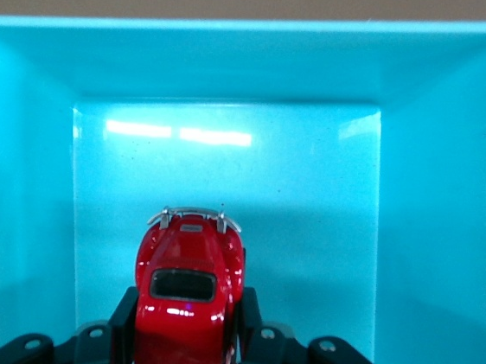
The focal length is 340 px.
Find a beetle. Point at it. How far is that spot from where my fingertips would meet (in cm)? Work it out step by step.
Where the fingertips would meet: at (192, 307), depth: about 16.4 cm
Beetle: at (185, 309), depth: about 11.7 cm
Ahead = object depth - fingertip depth = 11.7 - 16.4 = -4.7 cm
Right of the fingertips: about 0.1 cm
Down from the fingertips: about -1.6 cm
Total distance = sqrt(ahead^2 + right^2 + down^2) = sqrt((-4.7)^2 + 0.1^2 + (-1.6)^2) = 5.0 cm
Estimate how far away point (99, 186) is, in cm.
23.3
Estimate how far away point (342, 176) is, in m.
0.236
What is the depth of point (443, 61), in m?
0.159
